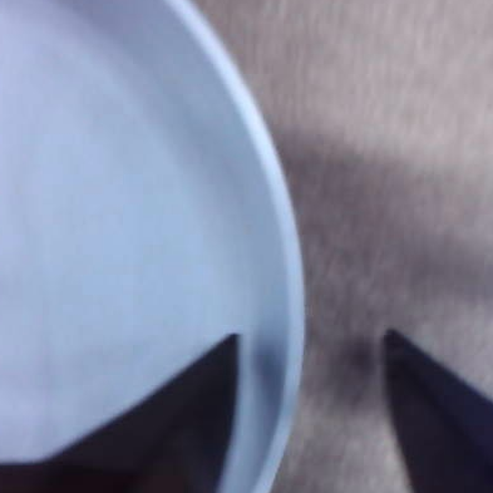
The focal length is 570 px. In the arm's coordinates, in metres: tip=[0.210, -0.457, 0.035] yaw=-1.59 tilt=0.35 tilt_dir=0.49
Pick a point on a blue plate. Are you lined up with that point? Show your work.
Blue plate: at (54, 210)
Where the gripper would land: (333, 345)
Error right in the image ≈ -0.073 m
Error up in the image ≈ 0.035 m
Image right, in the arm's axes = (cos(yaw), sin(yaw)) = (cos(-1.59), sin(-1.59)) = (-0.019, -1.000)
Image up, in the arm's axes = (-sin(yaw), cos(yaw)) = (1.000, -0.019)
Move = error right × image right + error up × image up = -0.073 × (-0.019, -1.000) + 0.035 × (1.000, -0.019) = (0.036, 0.072) m
New position = tip + move = (0.210, -0.457) + (0.036, 0.072) = (0.246, -0.385) m
Distance to move = √(0.036² + 0.072²) = 0.080 m
Lined up (within 0.02 m)? 0.080 ≥ 0.02, so no
